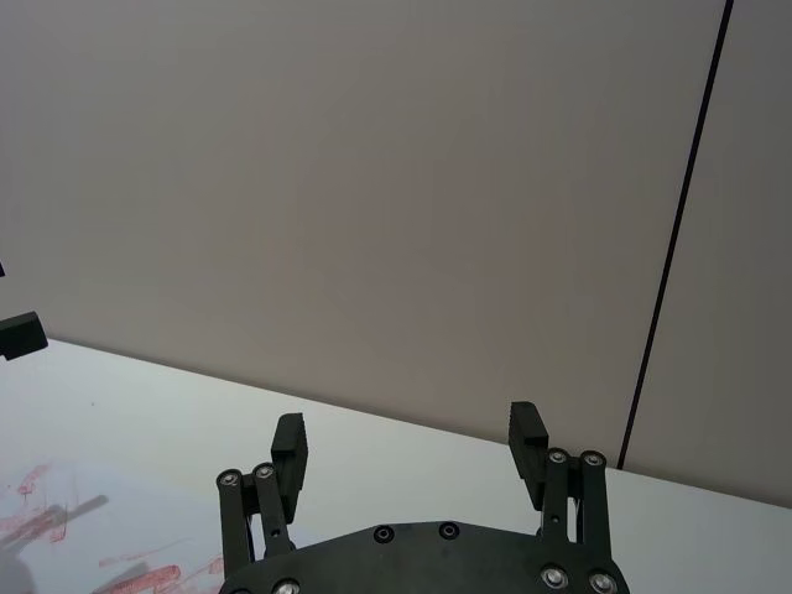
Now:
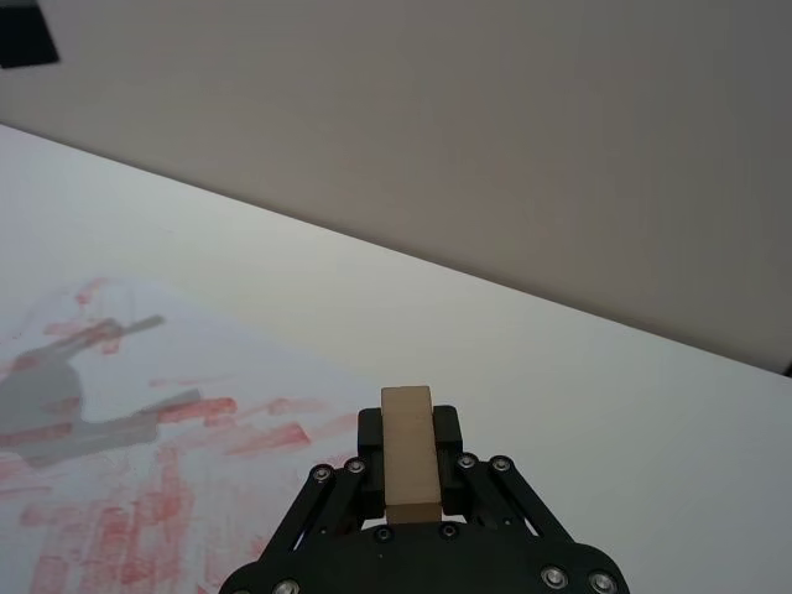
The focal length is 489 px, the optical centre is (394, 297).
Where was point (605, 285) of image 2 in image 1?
[476, 414]
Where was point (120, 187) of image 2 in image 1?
[51, 366]
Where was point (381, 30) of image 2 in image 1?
[280, 239]
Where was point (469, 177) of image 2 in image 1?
[361, 341]
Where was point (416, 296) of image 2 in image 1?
[329, 442]
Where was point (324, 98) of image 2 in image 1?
[239, 286]
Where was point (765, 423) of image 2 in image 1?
hidden
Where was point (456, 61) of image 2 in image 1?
[339, 260]
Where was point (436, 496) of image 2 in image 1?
out of view
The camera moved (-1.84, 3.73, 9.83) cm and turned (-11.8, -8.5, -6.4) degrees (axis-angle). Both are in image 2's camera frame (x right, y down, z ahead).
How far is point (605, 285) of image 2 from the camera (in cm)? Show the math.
Same point in image 1: (476, 414)
Lens distortion: small
Without the rotation = (476, 414) rotated by (11.8, 8.5, 6.4) degrees = (541, 326)
Disparity in x = 541 − 605 = -64 px
Pixels from centre = 541 − 394 = 147 px
Depth = (focal length × move right − pixels from centre × move ahead) / disparity = (489 × (-1.84) − 147 × 9.83) / (-64) = (-899.76 − 1445.01) / (-64) = -2344.77 / (-64) = 36.6 cm
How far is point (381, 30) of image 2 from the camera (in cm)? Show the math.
Same point in image 1: (280, 239)
Lens distortion: small
Without the rotation = (280, 239) rotated by (11.8, 8.5, 6.4) degrees = (364, 127)
Disparity in y = 127 − 30 = 97 px
Pixels from centre = 127 − 297 = -170 px
Depth = (focal length × move down − pixels from centre × move ahead) / disparity = (489 × 3.73 − (-170) × 9.83) / 97 = (1823.97 − (-1671.1)) / 97 = 3495.07 / 97 = 36.0 cm
